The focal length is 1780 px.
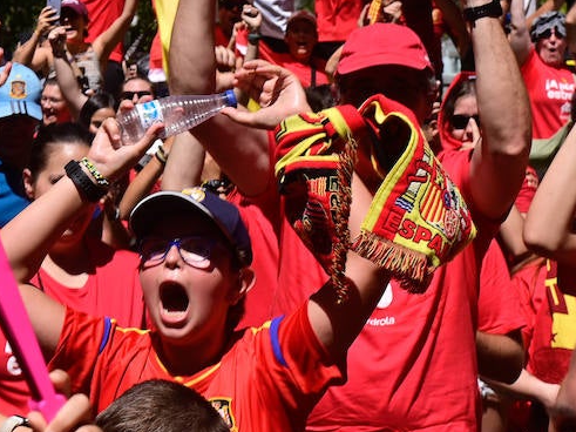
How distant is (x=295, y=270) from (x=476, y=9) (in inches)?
37.2

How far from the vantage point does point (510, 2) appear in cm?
897

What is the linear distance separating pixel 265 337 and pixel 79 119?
23.4ft

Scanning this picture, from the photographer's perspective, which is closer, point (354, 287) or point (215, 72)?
point (354, 287)

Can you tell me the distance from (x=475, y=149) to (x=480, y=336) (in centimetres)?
74

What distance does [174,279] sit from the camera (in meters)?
4.57

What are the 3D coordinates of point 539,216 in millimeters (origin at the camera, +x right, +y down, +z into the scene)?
(748, 4, 5408)

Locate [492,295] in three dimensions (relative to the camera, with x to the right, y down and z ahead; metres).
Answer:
(0.68, 0.27, 6.05)

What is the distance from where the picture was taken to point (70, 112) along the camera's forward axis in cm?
1150

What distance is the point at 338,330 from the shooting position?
405 centimetres

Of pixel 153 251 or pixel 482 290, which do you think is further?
pixel 482 290

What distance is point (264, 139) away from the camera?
17.3 feet

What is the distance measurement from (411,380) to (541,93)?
6277 millimetres

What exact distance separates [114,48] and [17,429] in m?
11.4

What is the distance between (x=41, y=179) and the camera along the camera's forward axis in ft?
24.3

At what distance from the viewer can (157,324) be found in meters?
4.61

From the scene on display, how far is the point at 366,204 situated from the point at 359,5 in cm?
850

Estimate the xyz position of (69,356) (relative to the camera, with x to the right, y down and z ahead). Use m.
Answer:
(-0.56, 0.36, 4.56)

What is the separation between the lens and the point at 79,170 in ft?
15.7

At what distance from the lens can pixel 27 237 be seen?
4.73 metres
